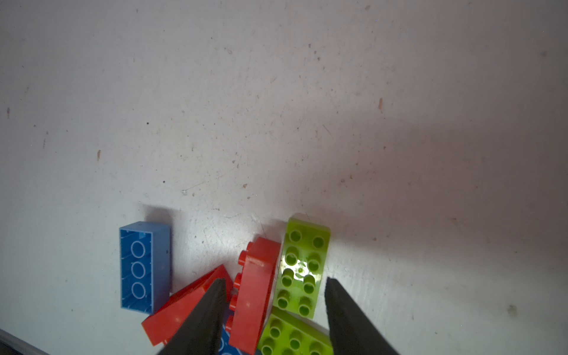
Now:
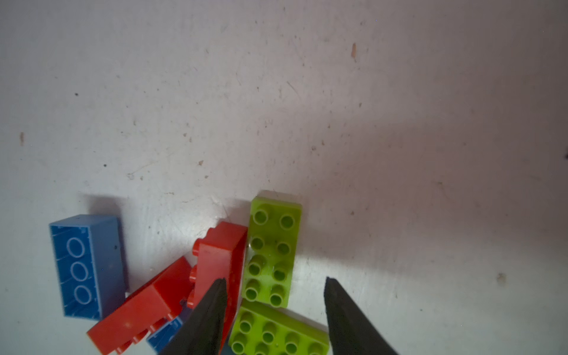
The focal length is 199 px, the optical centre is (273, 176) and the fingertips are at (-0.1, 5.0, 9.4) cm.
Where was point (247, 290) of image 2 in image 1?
[279, 299]
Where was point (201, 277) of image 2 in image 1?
[244, 284]
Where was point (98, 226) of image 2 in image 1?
[158, 233]
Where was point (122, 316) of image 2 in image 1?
[173, 312]
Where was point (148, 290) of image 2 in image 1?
[198, 291]
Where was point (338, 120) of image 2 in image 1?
[365, 158]
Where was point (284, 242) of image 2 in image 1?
[314, 260]
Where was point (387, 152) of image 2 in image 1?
[408, 189]
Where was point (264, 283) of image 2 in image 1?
[293, 294]
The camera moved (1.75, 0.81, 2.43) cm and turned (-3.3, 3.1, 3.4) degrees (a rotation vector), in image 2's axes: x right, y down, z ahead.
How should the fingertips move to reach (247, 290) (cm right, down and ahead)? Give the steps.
Same point in image 1: (279, 299)
Lens distortion: small
With the camera's turn undone = (279, 299) rotated by (3.3, -3.1, -3.4) degrees = (275, 283)
Shift in x = 275 - 247 = 28 px
Pixels from centre = 275 - 273 = 2 px
Depth = (focal length · move right - pixels from centre · move ahead) / shift = (199 · 1.75 - 2 · 2.43) / 28 = (348.25 - 4.86) / 28 = 343.39 / 28 = 12.3 cm
Right of the camera ≈ -1.6 cm
Down from the camera ≈ 6.6 cm
From the fingertips = (right, down, depth) - fingertips = (-1.6, 6.6, 12.3) - (-0.1, 5.0, 9.4) = (-1.5, 1.6, 2.9) cm
Between the fingers? no
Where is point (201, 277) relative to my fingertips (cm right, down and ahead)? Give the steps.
Same point in image 1: (244, 284)
Lens distortion: small
With the camera's turn undone = (244, 284) rotated by (3.3, -3.1, -3.4) degrees = (240, 272)
Shift in x = 240 - 201 = 39 px
Pixels from centre = 240 - 273 = -33 px
Depth = (focal length · move right - pixels from centre · move ahead) / shift = (199 · 1.75 - (-33) · 2.43) / 39 = (348.25 - (-80.19)) / 39 = 428.44 / 39 = 11.0 cm
Right of the camera ≈ -4.0 cm
Down from the camera ≈ 5.2 cm
From the fingertips = (right, down, depth) - fingertips = (-4.0, 5.2, 11.0) - (-0.1, 5.0, 9.4) = (-3.9, 0.2, 1.6) cm
Between the fingers? maybe
